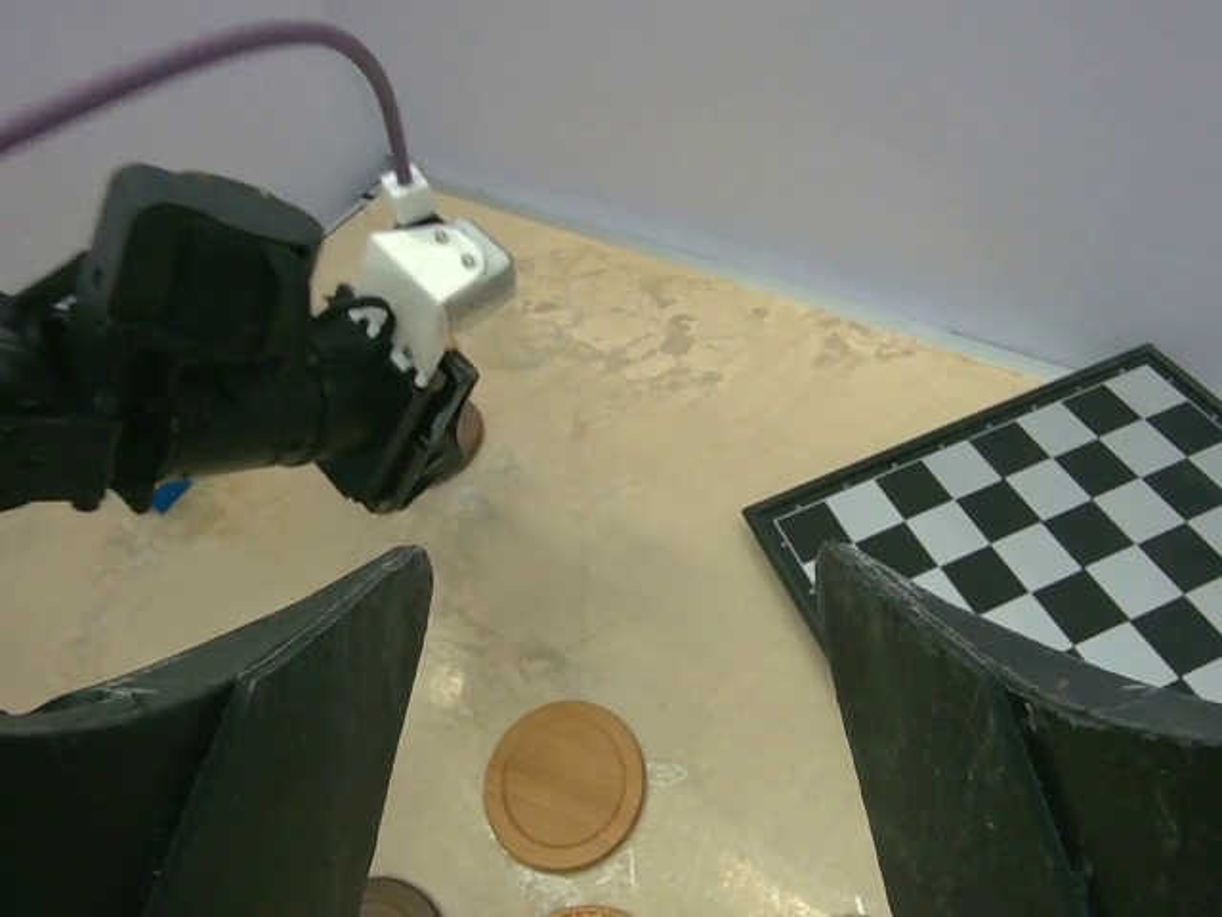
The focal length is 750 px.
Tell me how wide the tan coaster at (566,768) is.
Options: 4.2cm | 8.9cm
8.9cm
